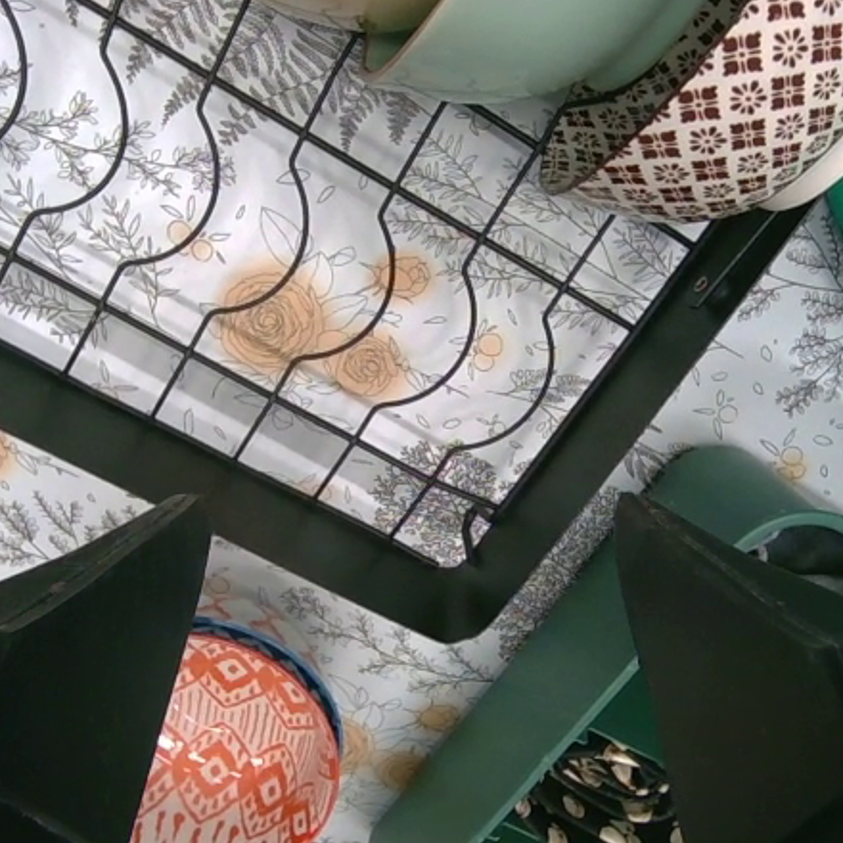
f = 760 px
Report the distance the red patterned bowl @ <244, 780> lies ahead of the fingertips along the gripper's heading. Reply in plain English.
To be level with the red patterned bowl @ <244, 780>, the gripper must still advance 0.8 centimetres.
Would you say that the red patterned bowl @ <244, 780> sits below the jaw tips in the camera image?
Yes.
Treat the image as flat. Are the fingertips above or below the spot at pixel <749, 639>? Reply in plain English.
In the image, the fingertips are above the spot at pixel <749, 639>.
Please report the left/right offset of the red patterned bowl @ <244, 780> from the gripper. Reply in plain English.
Taken left-right from the claw, the red patterned bowl @ <244, 780> is located 7.6 centimetres left.
